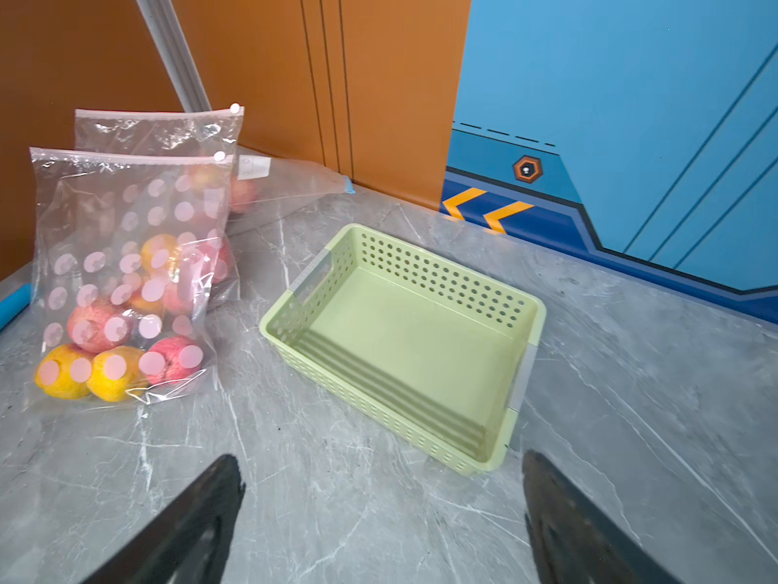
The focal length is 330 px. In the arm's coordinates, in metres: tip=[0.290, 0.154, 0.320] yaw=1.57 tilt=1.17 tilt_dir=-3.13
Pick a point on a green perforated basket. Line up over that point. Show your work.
Green perforated basket: at (414, 335)
Spot straight below the gripper: (387, 553)
Gap right in the picture ≈ 0.040 m
Gap up in the picture ≈ 0.233 m
Picture right, in the arm's axes = (cos(yaw), sin(yaw)) = (cos(1.57), sin(1.57)) = (0.001, 1.000)
Picture up, in the arm's axes = (-sin(yaw), cos(yaw)) = (-1.000, 0.001)
Move = gap right × picture right + gap up × picture up = 0.040 × (0.001, 1.000) + 0.233 × (-1.000, 0.001) = (-0.233, 0.040) m
Target = tip + move = (0.290, 0.154) + (-0.233, 0.040) = (0.057, 0.194) m
Length of the move = √((-0.233)² + 0.040²) = 0.236 m
Lined up already (within 0.02 m)? 0.236 ≥ 0.02, so no
